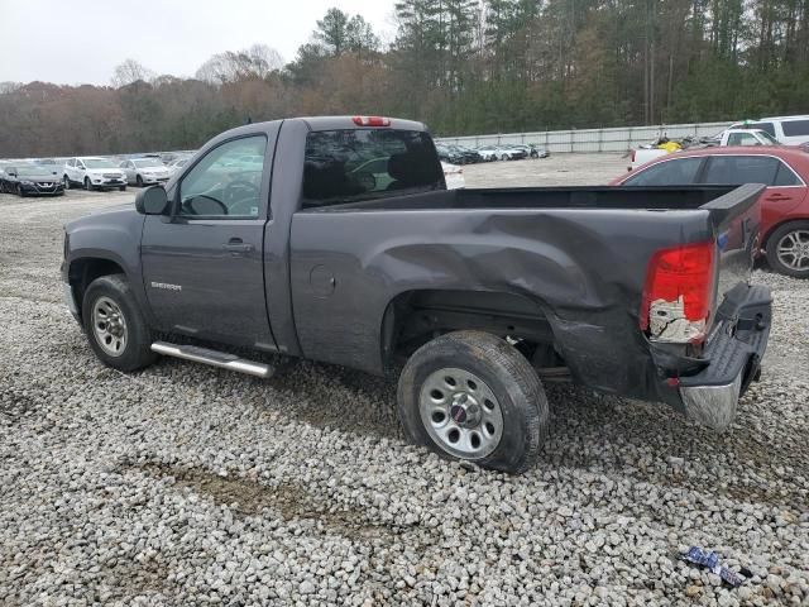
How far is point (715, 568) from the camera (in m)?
2.69
